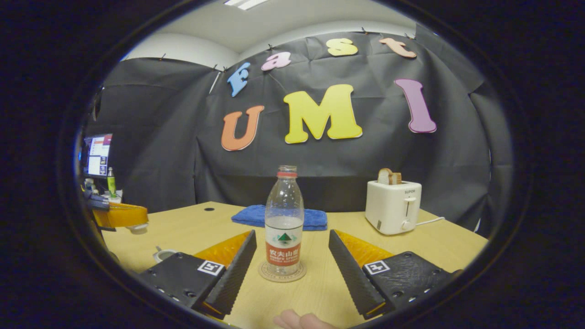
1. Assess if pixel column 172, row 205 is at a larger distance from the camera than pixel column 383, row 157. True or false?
True
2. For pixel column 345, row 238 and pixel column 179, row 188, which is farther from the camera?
Pixel column 179, row 188
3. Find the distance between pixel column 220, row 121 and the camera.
Around 36 in
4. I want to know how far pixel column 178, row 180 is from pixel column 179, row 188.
Around 3 in
